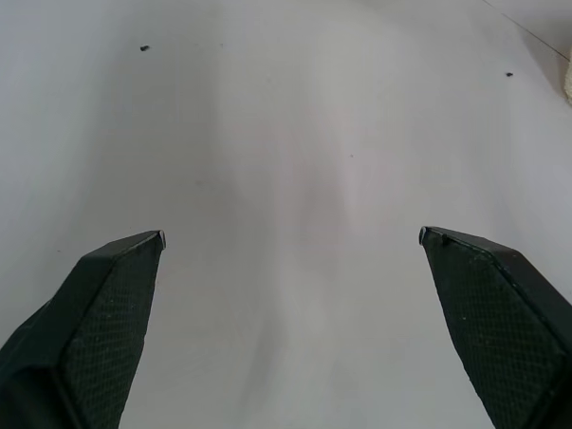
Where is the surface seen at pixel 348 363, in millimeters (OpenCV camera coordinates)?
(21, 51, 129)

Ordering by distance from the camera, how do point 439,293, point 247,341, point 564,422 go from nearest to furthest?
1. point 564,422
2. point 439,293
3. point 247,341

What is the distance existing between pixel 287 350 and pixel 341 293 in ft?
0.10

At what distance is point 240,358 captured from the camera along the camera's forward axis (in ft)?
0.41

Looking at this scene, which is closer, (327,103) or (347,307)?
(347,307)

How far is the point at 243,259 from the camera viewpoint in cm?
14.2

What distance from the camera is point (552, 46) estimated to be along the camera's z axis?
0.25 meters

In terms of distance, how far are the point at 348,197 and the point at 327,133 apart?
3.6 cm

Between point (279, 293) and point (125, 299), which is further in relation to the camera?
point (279, 293)

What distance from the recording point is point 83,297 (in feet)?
0.21

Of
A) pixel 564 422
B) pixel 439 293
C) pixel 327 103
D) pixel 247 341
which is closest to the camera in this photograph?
pixel 564 422

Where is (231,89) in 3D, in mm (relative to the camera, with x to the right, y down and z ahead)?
(-26, -60, 179)

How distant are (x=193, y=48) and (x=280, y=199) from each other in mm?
94

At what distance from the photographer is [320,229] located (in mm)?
154

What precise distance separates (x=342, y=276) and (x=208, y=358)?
2.26 inches

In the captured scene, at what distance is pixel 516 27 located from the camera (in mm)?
251

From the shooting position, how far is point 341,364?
12.9 centimetres

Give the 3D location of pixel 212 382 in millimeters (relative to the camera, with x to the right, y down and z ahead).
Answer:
(-23, 53, 118)

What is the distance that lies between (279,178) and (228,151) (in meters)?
0.03

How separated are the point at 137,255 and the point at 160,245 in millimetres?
17

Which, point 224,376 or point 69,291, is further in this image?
point 224,376

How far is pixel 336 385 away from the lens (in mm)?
125

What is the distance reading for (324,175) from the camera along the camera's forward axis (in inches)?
6.56
